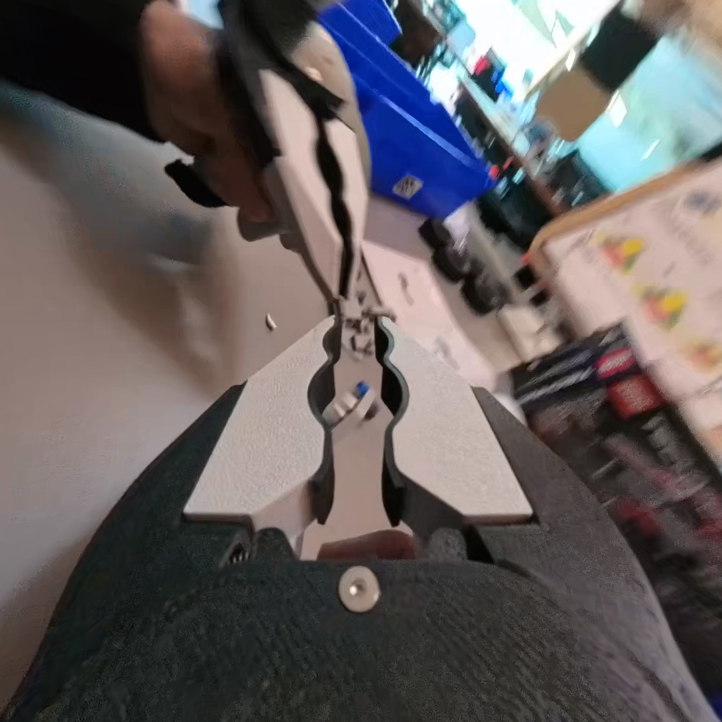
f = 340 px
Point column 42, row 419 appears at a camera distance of 0.145 metres.
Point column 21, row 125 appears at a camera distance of 0.195 metres.
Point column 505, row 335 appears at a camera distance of 0.527 metres.
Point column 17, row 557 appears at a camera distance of 0.124 metres.
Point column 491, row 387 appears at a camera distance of 0.381 metres.
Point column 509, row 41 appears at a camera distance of 4.626 metres.
